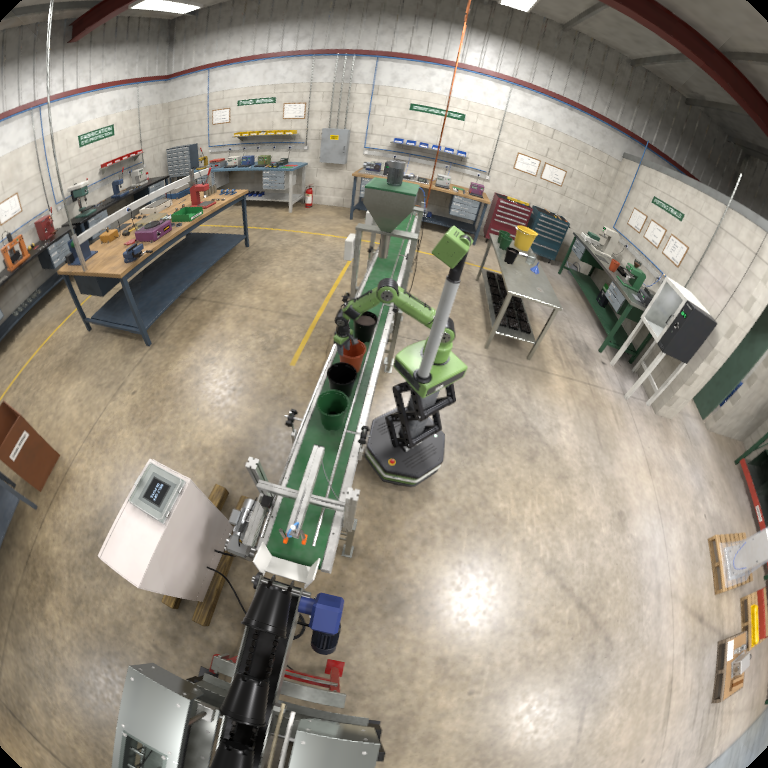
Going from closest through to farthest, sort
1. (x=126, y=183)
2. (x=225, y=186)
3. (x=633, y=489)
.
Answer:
(x=633, y=489) → (x=126, y=183) → (x=225, y=186)

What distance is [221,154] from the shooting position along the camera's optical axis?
16.260 feet

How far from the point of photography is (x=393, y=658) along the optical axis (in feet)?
4.470

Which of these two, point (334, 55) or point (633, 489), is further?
point (334, 55)

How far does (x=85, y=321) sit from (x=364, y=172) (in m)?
4.788

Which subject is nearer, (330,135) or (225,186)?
(330,135)

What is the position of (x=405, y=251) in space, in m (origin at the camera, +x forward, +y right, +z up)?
(2.945, 0.212, 1.304)

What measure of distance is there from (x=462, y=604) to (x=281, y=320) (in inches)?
117.08

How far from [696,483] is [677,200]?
381.1 centimetres

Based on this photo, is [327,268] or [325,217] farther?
[325,217]

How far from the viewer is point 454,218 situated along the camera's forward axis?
5579 mm

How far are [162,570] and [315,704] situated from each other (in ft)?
3.797

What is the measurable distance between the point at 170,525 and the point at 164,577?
0.271 m

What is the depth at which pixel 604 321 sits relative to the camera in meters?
3.902

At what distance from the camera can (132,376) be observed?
2373 mm

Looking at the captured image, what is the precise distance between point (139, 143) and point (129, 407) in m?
6.128

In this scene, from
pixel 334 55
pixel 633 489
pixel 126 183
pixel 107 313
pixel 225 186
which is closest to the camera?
pixel 633 489

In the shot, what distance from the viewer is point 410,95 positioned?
3.904 metres

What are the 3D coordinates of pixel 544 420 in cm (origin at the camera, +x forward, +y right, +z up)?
(272.4, 151.1, -34.4)

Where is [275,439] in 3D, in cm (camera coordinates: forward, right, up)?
(224.1, -80.4, -41.1)

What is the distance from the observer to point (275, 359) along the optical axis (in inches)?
108.80

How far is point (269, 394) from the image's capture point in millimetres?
2501

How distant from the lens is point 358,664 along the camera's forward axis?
4.319ft
